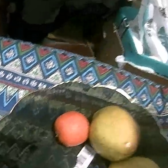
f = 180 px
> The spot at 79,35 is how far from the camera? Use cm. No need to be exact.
Somewhere near 76 centimetres.
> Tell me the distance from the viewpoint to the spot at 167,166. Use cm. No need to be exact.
20 centimetres, roughly.
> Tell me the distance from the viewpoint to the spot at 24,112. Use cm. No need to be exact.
Its depth is about 22 centimetres.
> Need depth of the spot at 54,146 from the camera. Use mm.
Approximately 223 millimetres.
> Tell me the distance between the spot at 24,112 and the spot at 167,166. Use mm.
roughly 209 millimetres
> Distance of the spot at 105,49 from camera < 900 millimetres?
yes
